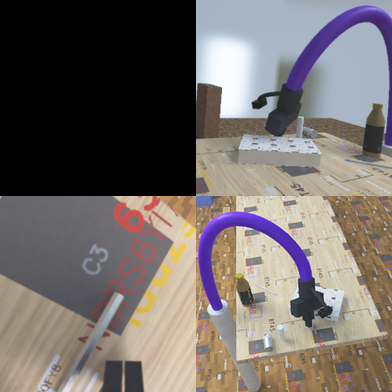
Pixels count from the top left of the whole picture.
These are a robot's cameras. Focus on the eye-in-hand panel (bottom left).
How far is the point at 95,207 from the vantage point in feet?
0.36

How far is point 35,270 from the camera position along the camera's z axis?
0.11m

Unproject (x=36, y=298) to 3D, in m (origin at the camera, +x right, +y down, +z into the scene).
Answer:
(-0.030, 0.002, 0.110)

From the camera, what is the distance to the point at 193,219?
95.7 cm

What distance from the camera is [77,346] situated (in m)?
0.12

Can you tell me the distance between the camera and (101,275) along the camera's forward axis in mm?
114

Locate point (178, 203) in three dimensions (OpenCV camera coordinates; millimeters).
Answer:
(356, -404, 934)

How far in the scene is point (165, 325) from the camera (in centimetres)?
12.5

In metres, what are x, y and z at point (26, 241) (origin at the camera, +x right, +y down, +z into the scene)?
(-0.033, -0.024, 0.106)

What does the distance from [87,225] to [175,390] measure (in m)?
0.11

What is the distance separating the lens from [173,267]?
12.1 cm

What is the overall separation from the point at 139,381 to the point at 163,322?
42mm

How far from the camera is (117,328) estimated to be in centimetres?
11.9

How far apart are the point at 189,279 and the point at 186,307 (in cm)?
1.7

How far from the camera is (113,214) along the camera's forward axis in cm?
11.1
